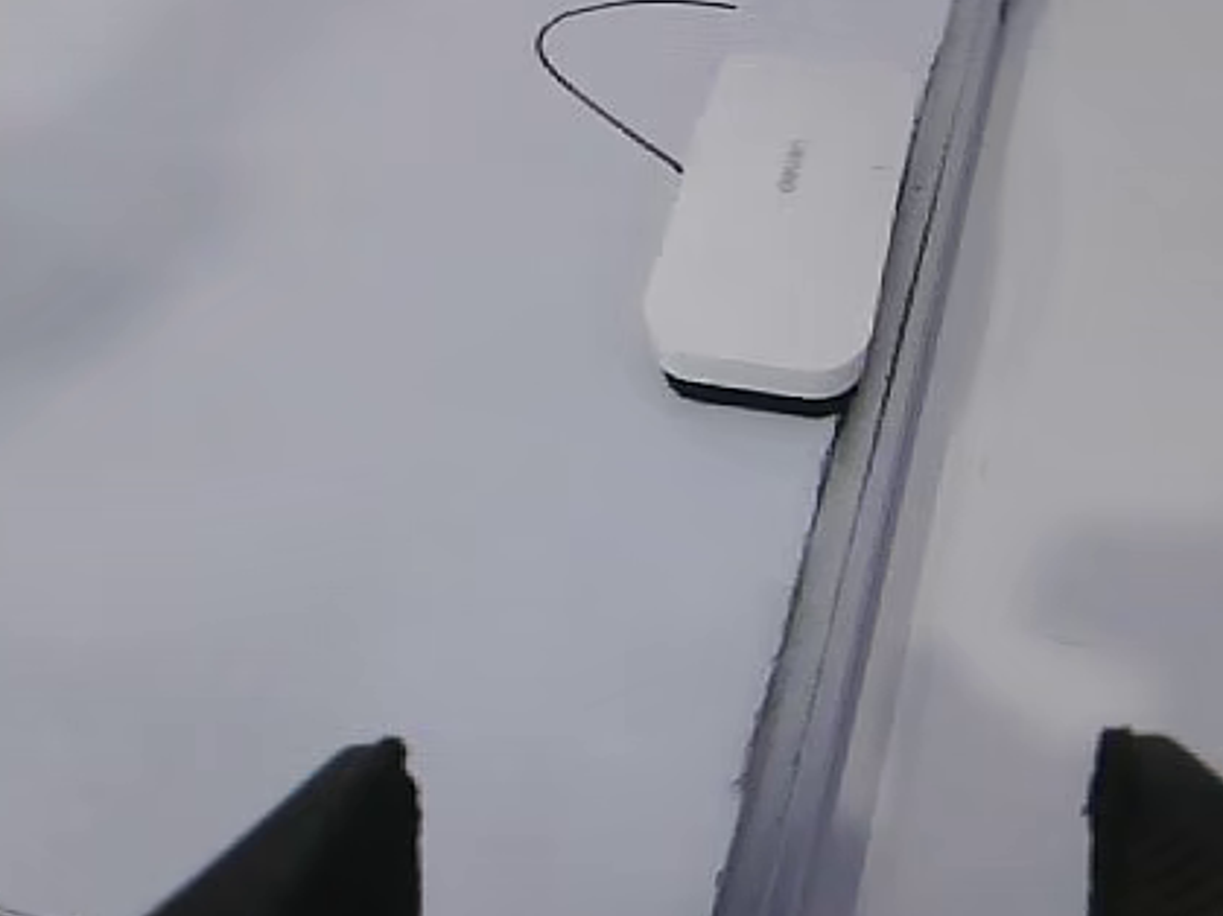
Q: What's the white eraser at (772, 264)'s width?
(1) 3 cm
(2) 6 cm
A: 2
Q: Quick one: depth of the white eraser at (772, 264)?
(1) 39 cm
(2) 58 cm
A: 1
